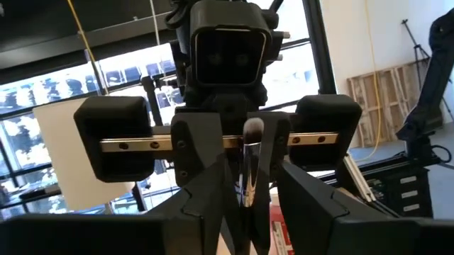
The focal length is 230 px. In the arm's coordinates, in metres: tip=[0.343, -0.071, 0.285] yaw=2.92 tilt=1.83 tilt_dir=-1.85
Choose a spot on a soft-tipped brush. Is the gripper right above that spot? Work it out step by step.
Soft-tipped brush: pixel (250, 159)
Going straight down, the gripper lands at: (251, 174)
Error right in the image ~ 0.000 m
Error up in the image ~ -0.001 m
Image right, in the arm's axes = (cos(yaw), sin(yaw)) = (cos(2.92), sin(2.92)) = (-0.976, 0.220)
Image up, in the arm's axes = (-sin(yaw), cos(yaw)) = (-0.220, -0.976)
Move = error right * image right + error up * image up = 0.000 * (-0.976, 0.220) + (-0.001) * (-0.220, -0.976) = (0.000, 0.001) m
New position = tip + move = (0.343, -0.071) + (0.000, 0.001) = (0.343, -0.070) m
Length of the move = sqrt(0.000**2 + 0.001**2) = 0.001 m
Lined up (within 0.02 m)? 0.001 < 0.02, so yes
